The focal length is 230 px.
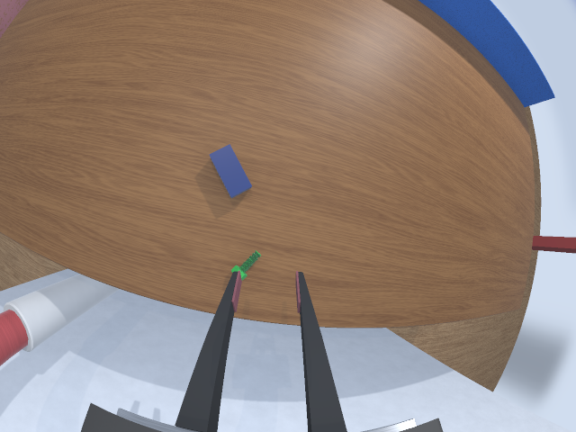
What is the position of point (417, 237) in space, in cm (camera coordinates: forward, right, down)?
(32.6, 20.5, 3.4)

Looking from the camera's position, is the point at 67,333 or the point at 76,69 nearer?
the point at 76,69

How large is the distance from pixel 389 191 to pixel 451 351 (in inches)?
87.01

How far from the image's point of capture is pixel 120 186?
22.7cm

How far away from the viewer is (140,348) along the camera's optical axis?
0.521 meters

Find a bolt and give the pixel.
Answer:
(247, 265)

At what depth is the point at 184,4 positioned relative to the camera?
0.239 m

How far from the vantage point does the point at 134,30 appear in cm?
22.1

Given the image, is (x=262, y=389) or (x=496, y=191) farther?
(x=262, y=389)

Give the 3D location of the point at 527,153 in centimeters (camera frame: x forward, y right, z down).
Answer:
(49.2, 88.4, -23.0)

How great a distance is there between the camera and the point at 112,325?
1.860 ft

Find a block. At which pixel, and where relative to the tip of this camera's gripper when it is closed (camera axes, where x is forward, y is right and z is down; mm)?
(230, 171), offset (85, -49, -91)

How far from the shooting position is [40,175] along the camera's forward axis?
0.625 ft

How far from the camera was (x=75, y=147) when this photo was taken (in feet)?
0.681

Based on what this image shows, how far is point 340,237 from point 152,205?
237mm

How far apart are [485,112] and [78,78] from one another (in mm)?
868

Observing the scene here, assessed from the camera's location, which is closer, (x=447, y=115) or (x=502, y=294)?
(x=447, y=115)

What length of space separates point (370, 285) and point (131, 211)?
330 mm

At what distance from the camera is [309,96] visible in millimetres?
285
